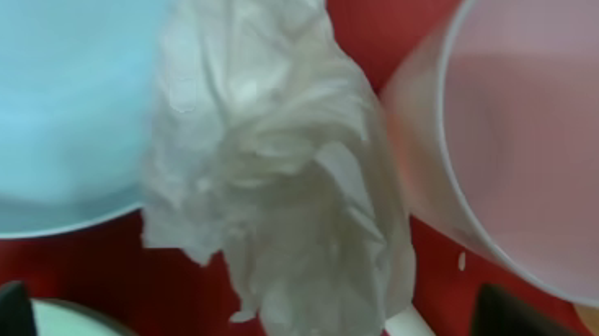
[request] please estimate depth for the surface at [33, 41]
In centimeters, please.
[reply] About 17.0 cm.
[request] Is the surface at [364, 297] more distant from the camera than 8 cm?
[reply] Yep.
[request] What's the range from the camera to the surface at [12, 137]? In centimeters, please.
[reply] About 16.9 cm.
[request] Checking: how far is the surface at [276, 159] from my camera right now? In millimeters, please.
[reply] About 120 mm.
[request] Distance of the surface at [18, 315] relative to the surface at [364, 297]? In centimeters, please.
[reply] About 7.2 cm.
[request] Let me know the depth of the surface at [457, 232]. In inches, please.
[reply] About 4.6 in.
